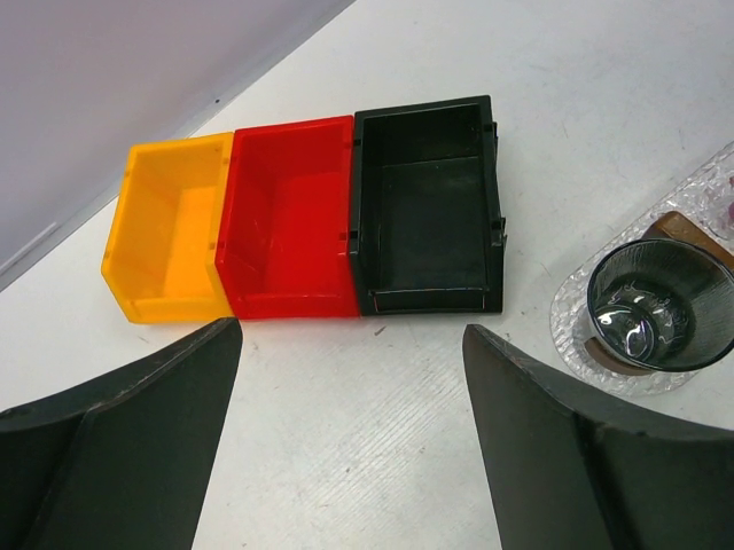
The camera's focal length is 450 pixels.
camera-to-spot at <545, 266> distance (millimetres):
402
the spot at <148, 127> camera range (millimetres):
569
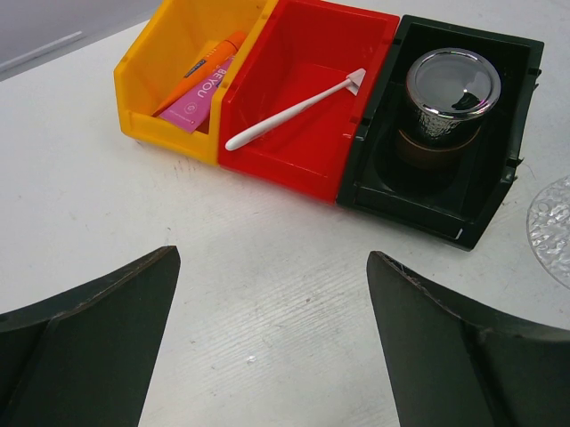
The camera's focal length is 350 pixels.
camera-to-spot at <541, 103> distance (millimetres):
355
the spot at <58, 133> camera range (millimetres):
418
